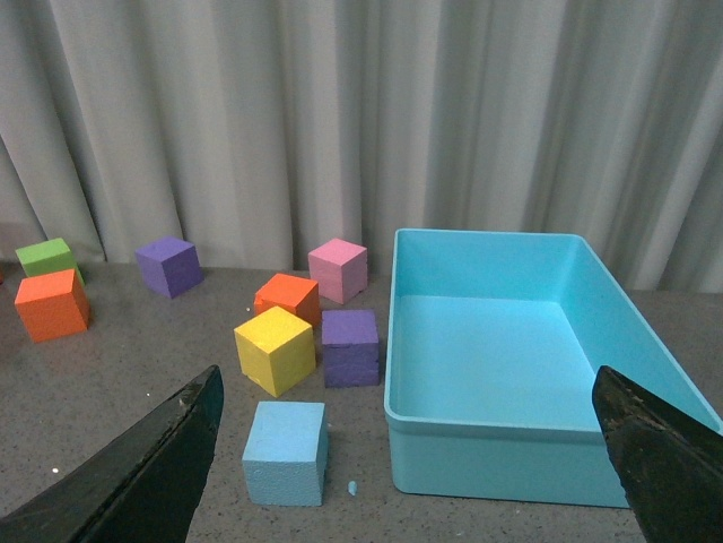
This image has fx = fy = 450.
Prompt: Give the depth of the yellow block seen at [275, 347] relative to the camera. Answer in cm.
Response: 44.7 centimetres

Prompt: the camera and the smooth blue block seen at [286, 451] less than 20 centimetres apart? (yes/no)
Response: no

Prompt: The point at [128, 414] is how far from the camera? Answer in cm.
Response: 45.7 centimetres

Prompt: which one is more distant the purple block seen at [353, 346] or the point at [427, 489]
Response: the purple block seen at [353, 346]

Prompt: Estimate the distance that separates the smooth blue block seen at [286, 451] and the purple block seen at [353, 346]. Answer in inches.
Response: 5.4 inches

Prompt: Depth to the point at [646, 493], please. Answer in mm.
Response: 83 millimetres

